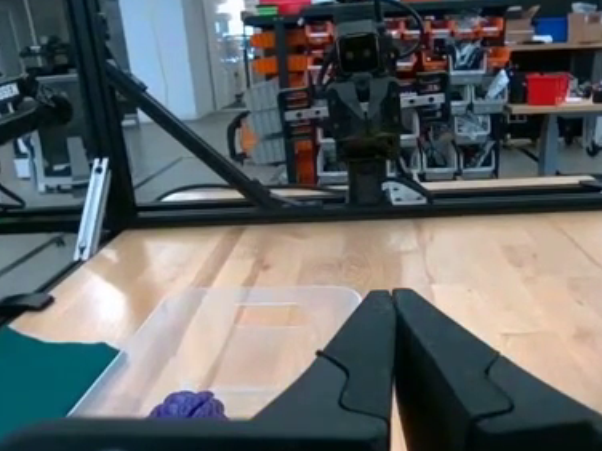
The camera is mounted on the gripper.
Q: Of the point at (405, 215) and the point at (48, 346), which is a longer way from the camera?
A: The point at (405, 215)
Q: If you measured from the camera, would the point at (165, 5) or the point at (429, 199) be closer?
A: The point at (429, 199)
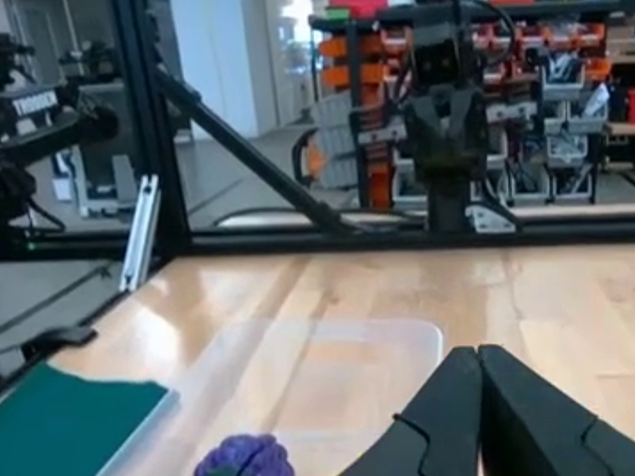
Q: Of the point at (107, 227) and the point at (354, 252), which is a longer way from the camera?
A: The point at (107, 227)
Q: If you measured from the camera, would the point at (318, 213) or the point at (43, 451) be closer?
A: The point at (43, 451)
